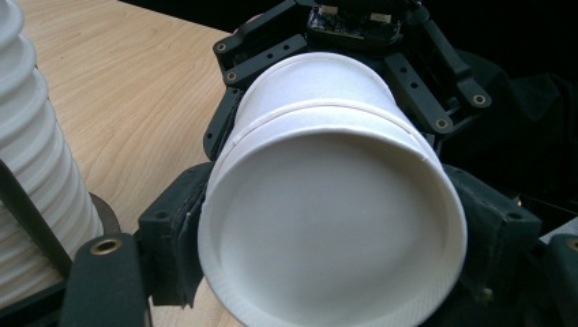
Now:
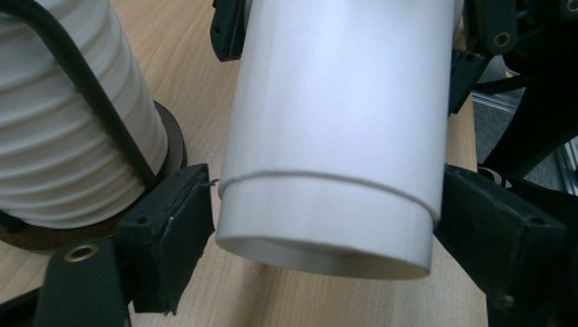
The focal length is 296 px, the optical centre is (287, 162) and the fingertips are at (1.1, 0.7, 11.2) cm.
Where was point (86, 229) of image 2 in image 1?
out of view
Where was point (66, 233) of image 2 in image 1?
out of view
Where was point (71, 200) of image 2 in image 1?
out of view
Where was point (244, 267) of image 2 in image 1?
out of view
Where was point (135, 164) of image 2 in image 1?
[51, 255]
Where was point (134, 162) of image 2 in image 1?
[49, 253]
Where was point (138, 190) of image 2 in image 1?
[52, 281]
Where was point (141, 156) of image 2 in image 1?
[58, 245]
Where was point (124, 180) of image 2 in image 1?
[34, 273]
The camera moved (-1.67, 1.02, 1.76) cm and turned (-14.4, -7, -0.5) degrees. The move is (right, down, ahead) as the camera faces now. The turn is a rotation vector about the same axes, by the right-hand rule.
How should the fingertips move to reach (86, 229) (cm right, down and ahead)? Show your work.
Match in image 1: out of view, so can't triangulate
Estimated depth ≈ 14.5 cm
Right of the camera ≈ -10.0 cm
Down from the camera ≈ 3.3 cm
Offset = (right, down, depth) − fingertips = (-10.0, 3.3, 14.5) − (1.1, 0.7, 11.2) = (-11.1, 2.6, 3.3) cm
Between the fingers? no
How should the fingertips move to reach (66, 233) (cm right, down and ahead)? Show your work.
Match in image 1: out of view, so can't triangulate
Estimated depth ≈ 14.3 cm
Right of the camera = (x − centre x) × depth / focal length = (66 − 287) × 14.3 / 296 = -10.7 cm
Down from the camera = (y − centre y) × depth / focal length = (233 − 162) × 14.3 / 296 = 3.4 cm
Offset = (right, down, depth) − fingertips = (-10.7, 3.4, 14.3) − (1.1, 0.7, 11.2) = (-11.8, 2.7, 3.1) cm
Between the fingers? no
